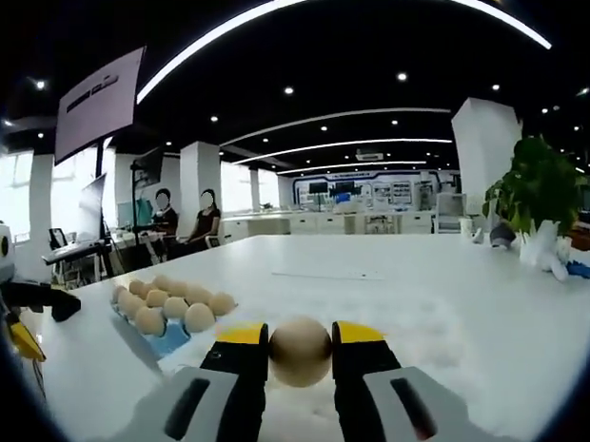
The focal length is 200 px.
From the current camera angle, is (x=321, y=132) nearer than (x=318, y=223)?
No

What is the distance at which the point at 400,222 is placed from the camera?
255.7 cm

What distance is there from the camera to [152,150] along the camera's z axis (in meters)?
1.44

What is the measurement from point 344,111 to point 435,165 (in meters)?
3.81

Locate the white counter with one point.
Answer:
[449,297]

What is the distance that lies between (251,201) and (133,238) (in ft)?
14.91

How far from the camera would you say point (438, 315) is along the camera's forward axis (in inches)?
7.03

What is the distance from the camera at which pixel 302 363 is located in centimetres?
8.2

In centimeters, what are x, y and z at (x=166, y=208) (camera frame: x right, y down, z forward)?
(-180.6, -19.0, 239.4)

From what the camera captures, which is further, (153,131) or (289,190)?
(289,190)

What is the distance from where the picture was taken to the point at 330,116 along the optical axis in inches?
144.01

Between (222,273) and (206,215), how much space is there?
87.42 inches

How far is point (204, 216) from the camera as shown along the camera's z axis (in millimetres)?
2499

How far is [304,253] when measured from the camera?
70.3 centimetres

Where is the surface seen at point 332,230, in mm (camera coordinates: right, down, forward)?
(519, 131, 2739)

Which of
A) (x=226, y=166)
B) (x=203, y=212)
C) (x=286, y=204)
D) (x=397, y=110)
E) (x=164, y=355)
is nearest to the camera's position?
(x=164, y=355)

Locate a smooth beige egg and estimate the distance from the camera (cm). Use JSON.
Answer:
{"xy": [300, 352], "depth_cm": 8.5}

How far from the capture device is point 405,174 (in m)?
5.51

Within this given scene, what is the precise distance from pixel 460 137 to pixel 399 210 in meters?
2.13
